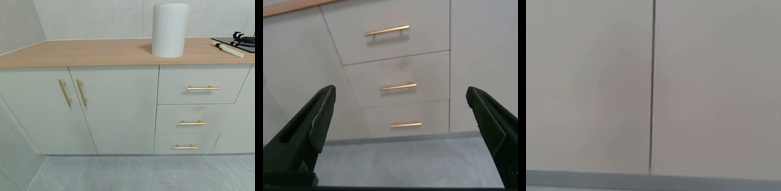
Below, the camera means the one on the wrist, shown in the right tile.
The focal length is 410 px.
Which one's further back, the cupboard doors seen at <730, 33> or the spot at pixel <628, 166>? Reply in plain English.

The spot at pixel <628, 166>.

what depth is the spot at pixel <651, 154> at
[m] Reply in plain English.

Depth: 0.836 m.

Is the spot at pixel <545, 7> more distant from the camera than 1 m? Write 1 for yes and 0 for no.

0

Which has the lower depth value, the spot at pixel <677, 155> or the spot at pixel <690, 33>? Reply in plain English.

The spot at pixel <690, 33> is in front.

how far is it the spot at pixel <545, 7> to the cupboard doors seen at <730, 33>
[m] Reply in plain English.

My estimate is 0.295 m.

